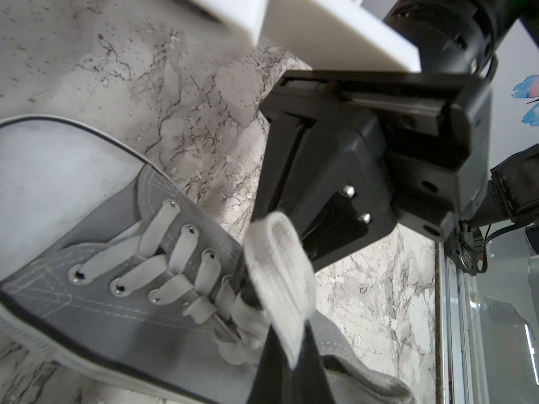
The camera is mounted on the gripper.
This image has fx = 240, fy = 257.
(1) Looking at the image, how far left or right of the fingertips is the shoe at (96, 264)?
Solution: Left 81 mm.
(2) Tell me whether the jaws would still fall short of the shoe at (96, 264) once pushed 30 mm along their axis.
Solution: Nope.
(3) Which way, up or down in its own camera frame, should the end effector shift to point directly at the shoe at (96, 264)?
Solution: Up.
